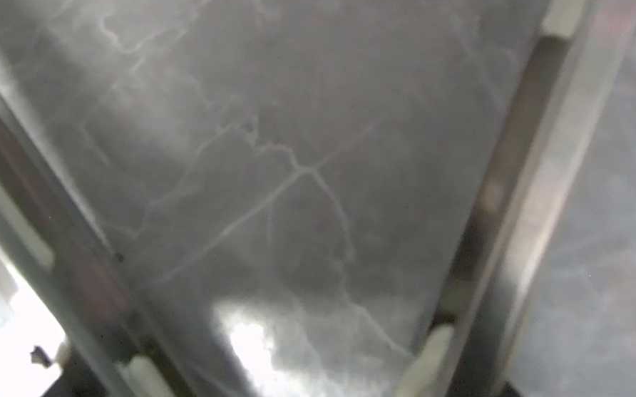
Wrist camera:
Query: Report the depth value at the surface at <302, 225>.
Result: Approximately 0.096 m.
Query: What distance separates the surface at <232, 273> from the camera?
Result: Approximately 0.099 m.
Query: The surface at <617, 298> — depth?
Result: Approximately 0.103 m.
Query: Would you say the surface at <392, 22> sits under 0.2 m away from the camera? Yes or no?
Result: Yes.
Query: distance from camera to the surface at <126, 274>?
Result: Approximately 0.099 m.
